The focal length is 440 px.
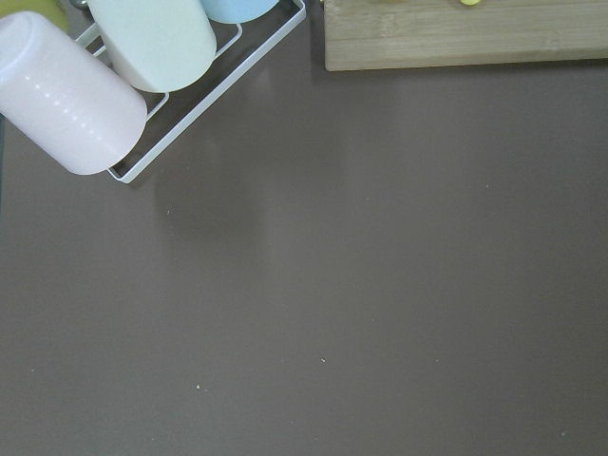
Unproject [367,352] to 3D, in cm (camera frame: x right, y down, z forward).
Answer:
(5.2, 10.1, 36.6)

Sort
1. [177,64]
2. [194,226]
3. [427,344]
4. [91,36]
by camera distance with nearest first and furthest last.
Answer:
1. [177,64]
2. [427,344]
3. [194,226]
4. [91,36]

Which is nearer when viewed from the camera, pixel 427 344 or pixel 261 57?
pixel 427 344

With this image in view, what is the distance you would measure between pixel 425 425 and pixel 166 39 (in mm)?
344

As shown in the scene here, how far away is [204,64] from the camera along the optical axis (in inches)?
12.31

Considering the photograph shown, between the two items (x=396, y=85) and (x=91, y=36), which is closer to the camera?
(x=396, y=85)

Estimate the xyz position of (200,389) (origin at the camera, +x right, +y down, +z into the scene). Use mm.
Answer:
(-88, 136, 377)

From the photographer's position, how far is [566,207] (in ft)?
1.19

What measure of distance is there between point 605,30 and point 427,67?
14.3 centimetres

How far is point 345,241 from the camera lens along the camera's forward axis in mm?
377

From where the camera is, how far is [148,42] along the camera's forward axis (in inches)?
11.11

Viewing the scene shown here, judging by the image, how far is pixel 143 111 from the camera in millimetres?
306

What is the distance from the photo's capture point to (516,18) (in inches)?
14.37

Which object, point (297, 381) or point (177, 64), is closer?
point (177, 64)

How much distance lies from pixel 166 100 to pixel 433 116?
0.24 meters

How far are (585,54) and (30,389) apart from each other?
0.56 m

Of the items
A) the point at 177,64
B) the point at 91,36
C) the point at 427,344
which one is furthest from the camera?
the point at 91,36

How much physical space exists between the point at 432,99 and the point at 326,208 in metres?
0.13

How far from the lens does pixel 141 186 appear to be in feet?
1.31

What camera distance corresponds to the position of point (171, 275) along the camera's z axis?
1.274ft

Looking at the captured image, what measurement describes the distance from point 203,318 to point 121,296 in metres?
0.08

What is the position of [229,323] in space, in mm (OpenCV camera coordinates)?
(-64, 80, 380)

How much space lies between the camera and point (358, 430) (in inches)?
14.23
